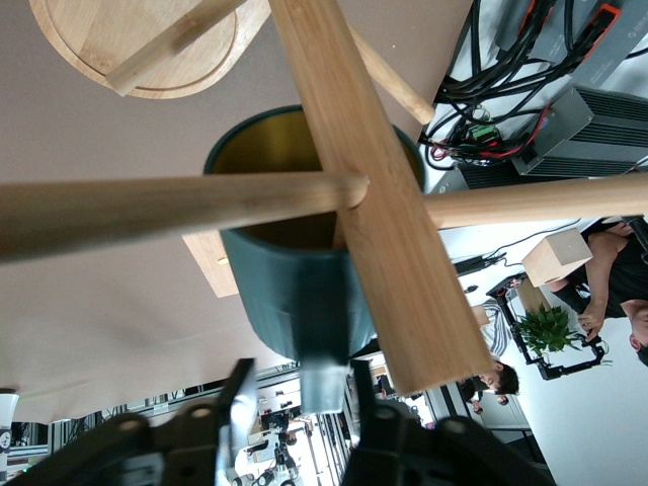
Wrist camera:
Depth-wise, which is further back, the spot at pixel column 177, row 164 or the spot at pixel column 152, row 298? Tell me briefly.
The spot at pixel column 152, row 298 is deeper.
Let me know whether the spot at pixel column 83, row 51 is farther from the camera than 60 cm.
Nope.
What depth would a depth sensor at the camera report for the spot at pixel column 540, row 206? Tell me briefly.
Looks like 9.6 cm.
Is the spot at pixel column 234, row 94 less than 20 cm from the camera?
Nope.
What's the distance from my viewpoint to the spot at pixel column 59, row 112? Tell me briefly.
Its depth is about 33.0 cm.
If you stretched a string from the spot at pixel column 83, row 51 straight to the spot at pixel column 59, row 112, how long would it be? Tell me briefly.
7.7 cm
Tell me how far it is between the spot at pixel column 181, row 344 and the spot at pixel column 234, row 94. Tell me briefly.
~85.8 cm
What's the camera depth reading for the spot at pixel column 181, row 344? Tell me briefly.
Depth: 105.6 cm.
